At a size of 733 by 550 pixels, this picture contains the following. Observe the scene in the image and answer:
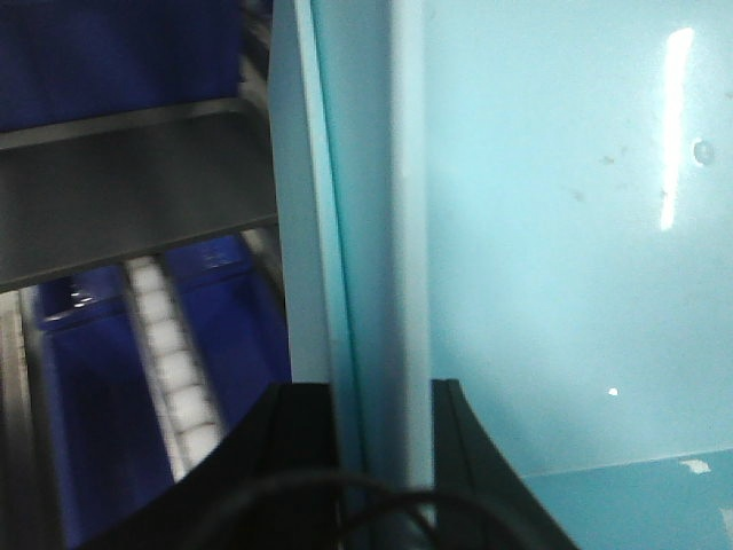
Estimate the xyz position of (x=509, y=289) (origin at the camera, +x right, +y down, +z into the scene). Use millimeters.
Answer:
(49, 13, 178)

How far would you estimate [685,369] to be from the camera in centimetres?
20.7

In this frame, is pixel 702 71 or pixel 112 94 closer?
pixel 702 71

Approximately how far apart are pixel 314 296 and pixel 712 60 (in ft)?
0.580

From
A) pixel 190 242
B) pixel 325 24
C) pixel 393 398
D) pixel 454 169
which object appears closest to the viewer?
pixel 393 398

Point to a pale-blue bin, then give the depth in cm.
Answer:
(561, 230), 18.4 cm

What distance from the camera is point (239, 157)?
594 millimetres

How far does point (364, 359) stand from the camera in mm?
97

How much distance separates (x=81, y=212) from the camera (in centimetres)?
51.3

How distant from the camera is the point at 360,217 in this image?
4.09 inches

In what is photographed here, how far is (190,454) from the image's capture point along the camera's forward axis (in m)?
0.407

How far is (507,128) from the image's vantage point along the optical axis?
0.577 feet

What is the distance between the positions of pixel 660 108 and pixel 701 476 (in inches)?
5.21

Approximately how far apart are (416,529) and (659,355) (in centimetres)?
16.0

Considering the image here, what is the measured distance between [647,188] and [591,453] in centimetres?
9.4

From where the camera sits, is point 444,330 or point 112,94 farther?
point 112,94

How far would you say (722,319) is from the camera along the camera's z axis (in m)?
0.206

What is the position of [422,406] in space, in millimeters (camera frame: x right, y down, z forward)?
(10, 24, 85)
